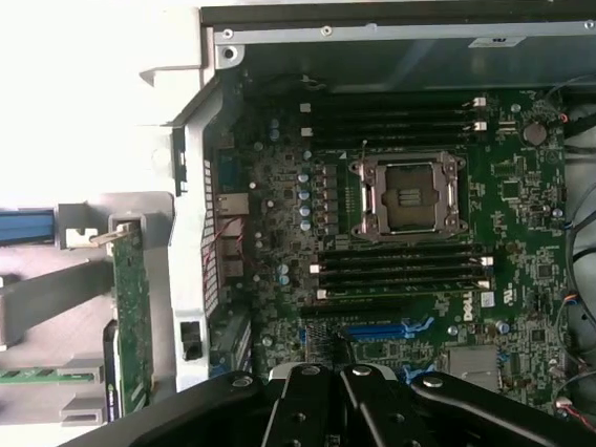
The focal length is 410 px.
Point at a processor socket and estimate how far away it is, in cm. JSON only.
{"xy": [409, 189], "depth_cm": 36.0}
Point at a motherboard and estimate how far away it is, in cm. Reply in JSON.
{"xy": [390, 224], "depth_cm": 35.9}
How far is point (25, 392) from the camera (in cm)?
37.0
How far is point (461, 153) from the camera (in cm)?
36.2
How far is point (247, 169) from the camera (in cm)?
35.6
